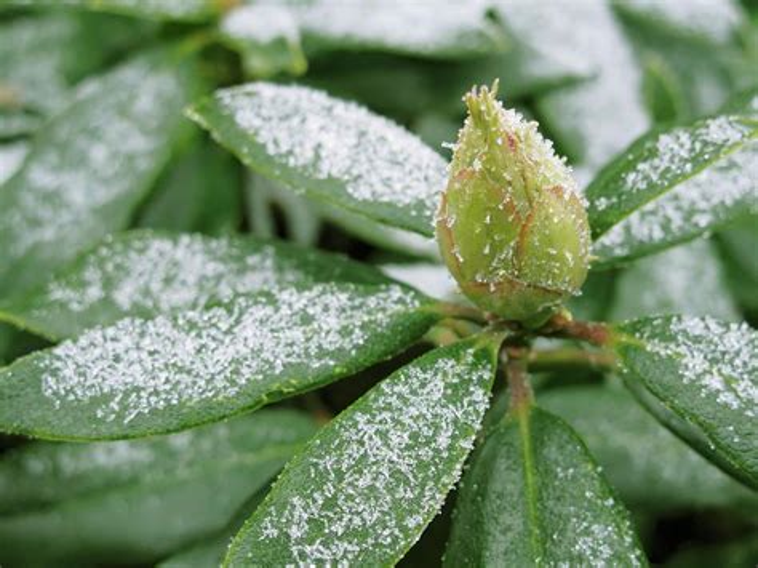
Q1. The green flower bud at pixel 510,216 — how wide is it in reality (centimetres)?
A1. 2.2 centimetres

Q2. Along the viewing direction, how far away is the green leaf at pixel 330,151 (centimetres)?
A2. 29.0 centimetres

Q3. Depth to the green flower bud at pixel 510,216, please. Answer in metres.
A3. 0.250 metres

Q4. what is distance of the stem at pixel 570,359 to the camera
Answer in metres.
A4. 0.301 metres

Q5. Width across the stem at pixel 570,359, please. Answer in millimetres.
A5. 3 millimetres

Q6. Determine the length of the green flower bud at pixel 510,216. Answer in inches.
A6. 1.4 inches

